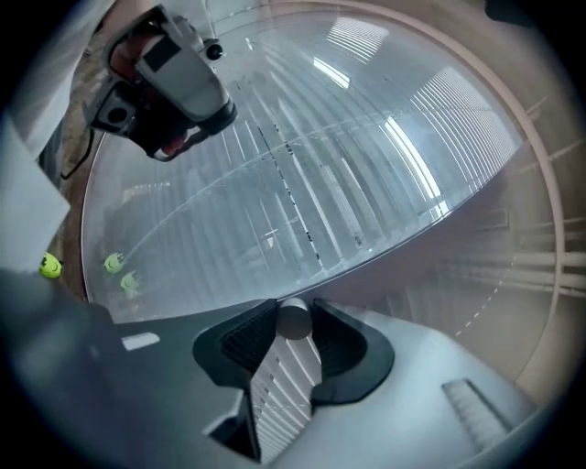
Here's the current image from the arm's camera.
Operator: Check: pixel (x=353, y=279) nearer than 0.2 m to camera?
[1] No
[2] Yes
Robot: [2]
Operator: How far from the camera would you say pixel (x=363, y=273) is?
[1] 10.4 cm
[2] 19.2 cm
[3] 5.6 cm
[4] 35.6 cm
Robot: [1]
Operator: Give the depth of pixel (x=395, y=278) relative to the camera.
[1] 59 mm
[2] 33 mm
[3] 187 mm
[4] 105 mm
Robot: [4]
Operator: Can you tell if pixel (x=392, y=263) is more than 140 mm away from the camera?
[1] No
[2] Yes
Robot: [1]
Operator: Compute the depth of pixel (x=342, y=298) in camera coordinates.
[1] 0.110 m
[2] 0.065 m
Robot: [1]
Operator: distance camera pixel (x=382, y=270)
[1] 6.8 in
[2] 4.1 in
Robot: [2]
